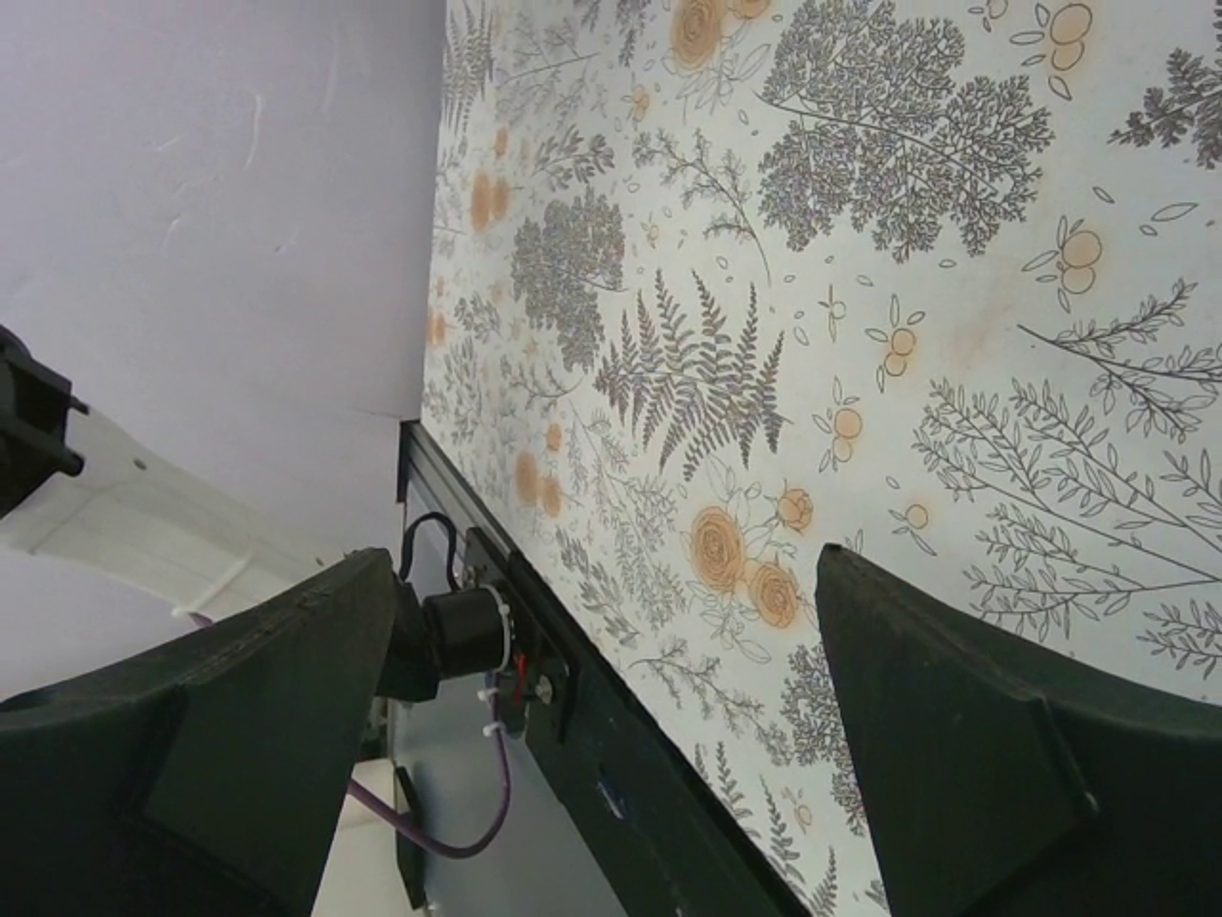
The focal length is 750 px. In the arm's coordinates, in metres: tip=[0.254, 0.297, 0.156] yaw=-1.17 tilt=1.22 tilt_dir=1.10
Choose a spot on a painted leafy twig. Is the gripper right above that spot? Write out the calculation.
Painted leafy twig: pixel (898, 144)
Going straight down, the gripper lands at: (1025, 517)
Error right in the picture ~ -0.046 m
Error up in the picture ~ 0.119 m
Picture right, in the arm's axes = (cos(yaw), sin(yaw)) = (cos(-1.17), sin(-1.17)) = (0.390, -0.921)
Picture up, in the arm's axes = (-sin(yaw), cos(yaw)) = (0.921, 0.390)
Move = error right * picture right + error up * picture up = -0.046 * (0.390, -0.921) + 0.119 * (0.921, 0.390) = (0.092, 0.089) m
New position = tip + move = (0.254, 0.297) + (0.092, 0.089) = (0.346, 0.386) m
Length of the move = sqrt(0.092**2 + 0.089**2) = 0.128 m
Lined up (within 0.02 m)? 0.128 >= 0.02, so no
